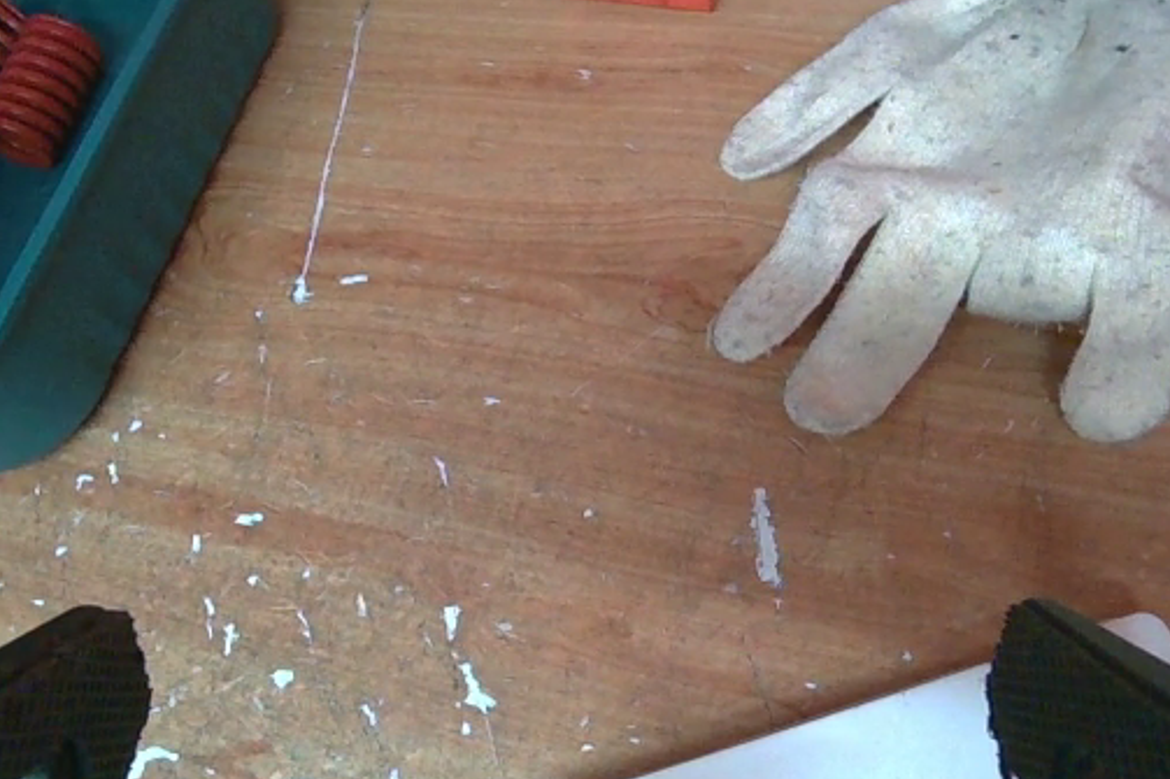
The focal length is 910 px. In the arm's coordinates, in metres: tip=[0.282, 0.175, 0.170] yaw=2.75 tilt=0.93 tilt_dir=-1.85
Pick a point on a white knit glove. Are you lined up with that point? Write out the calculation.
White knit glove: pixel (1047, 94)
Where the gripper would land, going straight down: (666, 725)
Offset right in the picture ≈ 0.125 m
Offset up in the picture ≈ 0.173 m
Picture right, in the arm's axes = (cos(yaw), sin(yaw)) = (cos(2.75), sin(2.75)) = (-0.924, 0.382)
Picture up, in the arm's axes = (-sin(yaw), cos(yaw)) = (-0.382, -0.924)
Move = offset right × picture right + offset up × picture up = 0.125 × (-0.924, 0.382) + 0.173 × (-0.382, -0.924) = (-0.182, -0.112) m
New position = tip + move = (0.282, 0.175) + (-0.182, -0.112) = (0.100, 0.063) m
Length of the move = √((-0.182)² + (-0.112)²) = 0.214 m
Lined up (within 0.02 m)? 0.214 ≥ 0.02, so no
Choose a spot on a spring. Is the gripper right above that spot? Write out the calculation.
Spring: pixel (24, 119)
Where the gripper would land, going straight down: (666, 725)
Offset right in the picture ≈ -0.223 m
Offset up in the picture ≈ 0.204 m
Picture right, in the arm's axes = (cos(yaw), sin(yaw)) = (cos(2.75), sin(2.75)) = (-0.924, 0.382)
Picture up, in the arm's axes = (-sin(yaw), cos(yaw)) = (-0.382, -0.924)
Move = offset right × picture right + offset up × picture up = -0.223 × (-0.924, 0.382) + 0.204 × (-0.382, -0.924) = (0.128, -0.274) m
New position = tip + move = (0.282, 0.175) + (0.128, -0.274) = (0.410, -0.099) m
Length of the move = √(0.128² + (-0.274)²) = 0.302 m
Lined up (within 0.02 m)? 0.302 ≥ 0.02, so no
